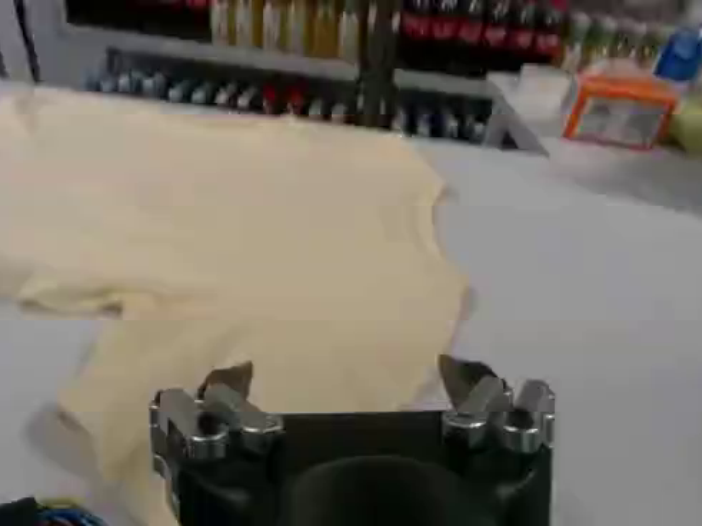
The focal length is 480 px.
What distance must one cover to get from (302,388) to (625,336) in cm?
24.2

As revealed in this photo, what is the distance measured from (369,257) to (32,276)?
238 millimetres

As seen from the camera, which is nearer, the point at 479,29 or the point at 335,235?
the point at 335,235

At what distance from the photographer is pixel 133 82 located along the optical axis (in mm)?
1395

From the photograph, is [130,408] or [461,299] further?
[461,299]

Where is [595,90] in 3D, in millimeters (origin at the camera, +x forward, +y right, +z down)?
(711, 361, -254)

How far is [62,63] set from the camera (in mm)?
1422

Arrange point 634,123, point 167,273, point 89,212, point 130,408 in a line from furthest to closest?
point 634,123 > point 89,212 > point 167,273 > point 130,408

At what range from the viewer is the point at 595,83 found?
28.18 inches

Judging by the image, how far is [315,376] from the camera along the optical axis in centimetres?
27.9

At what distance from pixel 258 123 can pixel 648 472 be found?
49.2 centimetres

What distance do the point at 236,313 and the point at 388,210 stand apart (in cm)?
18.9

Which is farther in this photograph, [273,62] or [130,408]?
[273,62]

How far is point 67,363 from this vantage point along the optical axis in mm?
260

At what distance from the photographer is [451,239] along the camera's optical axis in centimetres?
41.7

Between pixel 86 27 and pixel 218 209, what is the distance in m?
1.309

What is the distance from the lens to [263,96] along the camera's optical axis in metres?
1.404

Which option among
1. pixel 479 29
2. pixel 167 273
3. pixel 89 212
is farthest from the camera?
pixel 479 29

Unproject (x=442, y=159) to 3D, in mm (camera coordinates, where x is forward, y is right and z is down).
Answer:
(551, 105, -119)

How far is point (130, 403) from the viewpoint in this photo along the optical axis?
244mm

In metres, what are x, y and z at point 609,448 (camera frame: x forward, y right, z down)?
(0.267, 0.146, 0.104)

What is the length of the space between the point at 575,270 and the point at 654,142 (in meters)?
0.462

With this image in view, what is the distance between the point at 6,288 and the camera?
295 millimetres
